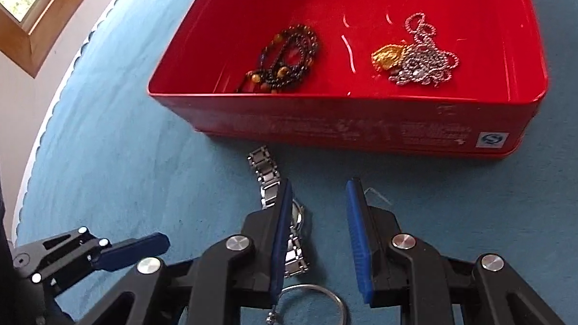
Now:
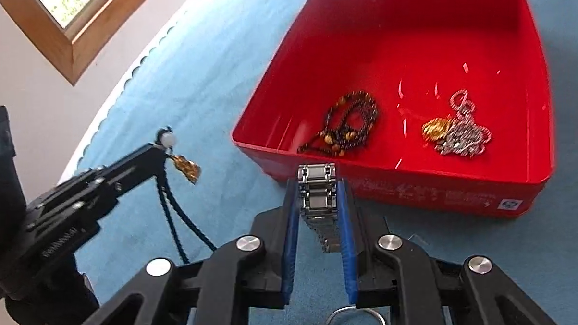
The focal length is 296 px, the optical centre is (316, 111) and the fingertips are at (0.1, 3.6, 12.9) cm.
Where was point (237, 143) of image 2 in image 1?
[155, 94]
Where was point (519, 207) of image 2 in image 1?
[505, 143]
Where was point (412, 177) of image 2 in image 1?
[359, 111]
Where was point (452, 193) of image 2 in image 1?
[412, 128]
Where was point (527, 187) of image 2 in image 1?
[514, 112]
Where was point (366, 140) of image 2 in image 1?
[304, 76]
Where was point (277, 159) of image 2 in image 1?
[199, 106]
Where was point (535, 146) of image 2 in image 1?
[517, 63]
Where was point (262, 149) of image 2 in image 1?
[181, 96]
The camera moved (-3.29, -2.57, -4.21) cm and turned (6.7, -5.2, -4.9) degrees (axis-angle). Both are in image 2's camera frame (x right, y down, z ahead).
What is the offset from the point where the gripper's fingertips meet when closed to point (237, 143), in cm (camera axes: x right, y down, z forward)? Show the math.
In image 1: (155, 94)
Lens distortion: too large to triangulate
Depth by eye ≈ 23.9 cm
Right of the camera ≈ -6.6 cm
Down from the camera ≈ 2.7 cm
From the fingertips = (right, down, depth) − fingertips = (-6.6, 2.7, 23.9) − (0.1, 3.6, 12.9) = (-6.7, -0.9, 11.0) cm
Between the fingers? no
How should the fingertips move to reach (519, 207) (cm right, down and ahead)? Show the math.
In image 1: (505, 143)
Lens distortion: too large to triangulate
Depth by eye ≈ 15.9 cm
Right of the camera ≈ 13.8 cm
Down from the camera ≈ 6.6 cm
From the fingertips = (right, down, depth) − fingertips = (13.8, 6.6, 15.9) − (0.1, 3.6, 12.9) = (13.7, 3.0, 3.0) cm
Between the fingers? no
